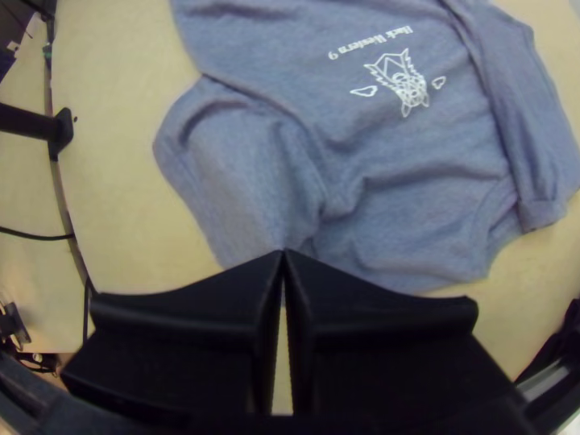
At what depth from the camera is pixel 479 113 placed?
0.185m

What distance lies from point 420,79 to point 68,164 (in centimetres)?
36.2

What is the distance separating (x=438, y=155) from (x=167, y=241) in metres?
0.235

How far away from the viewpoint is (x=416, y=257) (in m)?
0.201

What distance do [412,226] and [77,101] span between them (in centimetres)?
36.3

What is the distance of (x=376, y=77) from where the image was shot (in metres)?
0.193

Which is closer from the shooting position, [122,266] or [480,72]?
[480,72]

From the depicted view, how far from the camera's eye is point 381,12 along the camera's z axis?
187mm

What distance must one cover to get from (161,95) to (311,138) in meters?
0.143

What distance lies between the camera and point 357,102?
19.7cm

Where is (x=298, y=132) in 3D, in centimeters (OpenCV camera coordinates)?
(0.6, -6.2, 19.7)

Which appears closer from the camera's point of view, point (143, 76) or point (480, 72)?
point (480, 72)

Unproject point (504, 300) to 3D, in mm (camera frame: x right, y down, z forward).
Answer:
(201, 86, 194)

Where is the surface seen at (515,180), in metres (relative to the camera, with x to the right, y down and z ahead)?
(0.202, -0.026, 0.186)

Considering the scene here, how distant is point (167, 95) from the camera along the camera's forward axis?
0.212m

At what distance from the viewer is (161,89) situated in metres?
0.213

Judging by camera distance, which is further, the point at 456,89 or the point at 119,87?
the point at 119,87

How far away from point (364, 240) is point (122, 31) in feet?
1.079

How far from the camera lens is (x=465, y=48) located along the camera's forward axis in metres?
0.181

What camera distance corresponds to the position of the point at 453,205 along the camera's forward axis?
0.195 m

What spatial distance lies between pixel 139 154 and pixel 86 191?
8.2 centimetres
